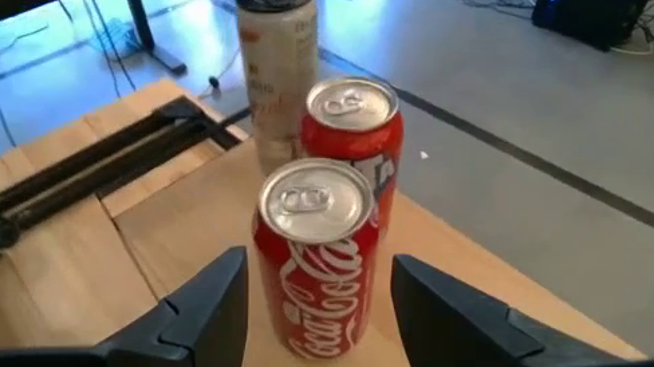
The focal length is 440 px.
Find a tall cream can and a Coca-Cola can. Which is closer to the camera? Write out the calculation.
Tall cream can: at (276, 40), depth ≈ 29.2 cm
Coca-Cola can: at (315, 268), depth ≈ 20.0 cm
Compare the depths: 20.0 < 29.2
Closer to the camera: Coca-Cola can
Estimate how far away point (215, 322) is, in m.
0.07
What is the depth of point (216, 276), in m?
0.09
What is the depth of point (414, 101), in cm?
213.3
